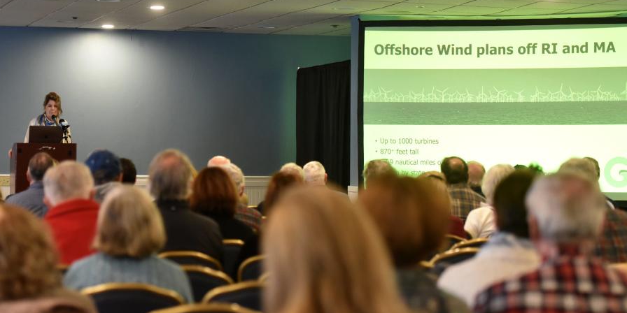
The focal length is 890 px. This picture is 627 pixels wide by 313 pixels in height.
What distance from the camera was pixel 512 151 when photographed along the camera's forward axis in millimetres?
11282

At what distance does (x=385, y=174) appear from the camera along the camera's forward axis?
235 cm

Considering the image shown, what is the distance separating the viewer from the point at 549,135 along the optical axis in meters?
11.2

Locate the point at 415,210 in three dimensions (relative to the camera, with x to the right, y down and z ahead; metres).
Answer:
(0.25, 0.13, 2.20)

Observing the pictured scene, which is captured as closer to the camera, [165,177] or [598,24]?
[165,177]

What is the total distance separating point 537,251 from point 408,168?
8434 mm

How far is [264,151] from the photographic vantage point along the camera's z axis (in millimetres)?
13844

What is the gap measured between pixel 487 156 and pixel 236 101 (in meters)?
4.21

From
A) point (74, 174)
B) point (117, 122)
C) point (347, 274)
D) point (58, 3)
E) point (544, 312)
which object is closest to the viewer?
point (347, 274)

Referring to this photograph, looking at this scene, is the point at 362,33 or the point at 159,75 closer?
the point at 362,33

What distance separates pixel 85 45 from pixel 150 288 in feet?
34.6

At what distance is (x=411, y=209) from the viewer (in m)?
2.19

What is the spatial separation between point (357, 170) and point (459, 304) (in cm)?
925

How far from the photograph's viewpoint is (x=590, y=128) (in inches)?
438

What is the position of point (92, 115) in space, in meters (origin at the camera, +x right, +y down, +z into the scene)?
(-3.22, -0.60, 12.93)

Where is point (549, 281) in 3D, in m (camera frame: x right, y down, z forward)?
(0.59, 0.32, 2.23)

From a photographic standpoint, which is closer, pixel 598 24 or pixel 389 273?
pixel 389 273

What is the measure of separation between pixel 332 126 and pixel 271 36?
1.70m

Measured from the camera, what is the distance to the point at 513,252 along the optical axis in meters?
2.89

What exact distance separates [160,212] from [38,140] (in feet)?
16.8

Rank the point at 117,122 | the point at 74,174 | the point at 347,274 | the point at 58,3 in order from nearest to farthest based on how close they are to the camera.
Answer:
the point at 347,274 < the point at 74,174 < the point at 58,3 < the point at 117,122

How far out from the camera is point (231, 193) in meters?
4.96

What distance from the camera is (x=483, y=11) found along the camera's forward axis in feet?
36.5
